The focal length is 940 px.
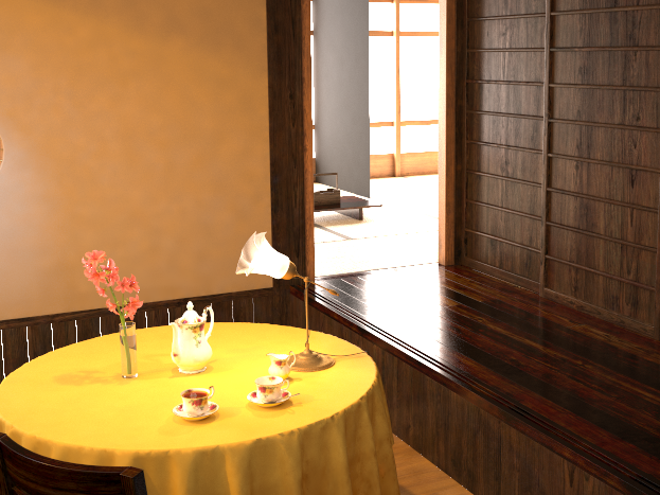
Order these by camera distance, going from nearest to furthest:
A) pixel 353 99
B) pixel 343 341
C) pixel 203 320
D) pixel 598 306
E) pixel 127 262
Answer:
pixel 203 320 → pixel 343 341 → pixel 598 306 → pixel 127 262 → pixel 353 99

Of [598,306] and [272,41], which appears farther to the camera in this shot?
[272,41]

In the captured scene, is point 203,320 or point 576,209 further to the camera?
point 576,209

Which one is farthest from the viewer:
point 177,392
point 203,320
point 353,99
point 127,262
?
point 353,99

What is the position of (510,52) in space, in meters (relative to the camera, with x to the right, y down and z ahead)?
(1.06, -1.15, 5.45)

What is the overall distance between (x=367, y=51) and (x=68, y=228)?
444cm

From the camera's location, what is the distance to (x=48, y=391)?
3.25m

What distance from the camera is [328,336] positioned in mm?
3794

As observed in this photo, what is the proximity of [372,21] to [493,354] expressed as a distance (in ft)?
36.7

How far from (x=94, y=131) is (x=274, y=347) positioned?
2.02 m

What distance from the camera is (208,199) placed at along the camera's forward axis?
541 centimetres

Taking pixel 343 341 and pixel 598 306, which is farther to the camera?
pixel 598 306

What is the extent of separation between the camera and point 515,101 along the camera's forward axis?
5.46 m

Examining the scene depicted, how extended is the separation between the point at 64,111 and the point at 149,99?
455mm

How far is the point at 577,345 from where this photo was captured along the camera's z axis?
444 centimetres

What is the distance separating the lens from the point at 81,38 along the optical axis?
16.3 feet

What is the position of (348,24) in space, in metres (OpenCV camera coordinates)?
(0.18, -2.18, 9.13)

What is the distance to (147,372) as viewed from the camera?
3.42 meters

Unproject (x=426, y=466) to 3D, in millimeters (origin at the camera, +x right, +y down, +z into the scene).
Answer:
(430, 973, 4204)

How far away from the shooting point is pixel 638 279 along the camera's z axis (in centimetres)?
458

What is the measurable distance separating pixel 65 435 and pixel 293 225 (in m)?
2.90

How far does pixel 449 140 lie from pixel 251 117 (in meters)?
1.34

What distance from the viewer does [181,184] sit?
533 cm
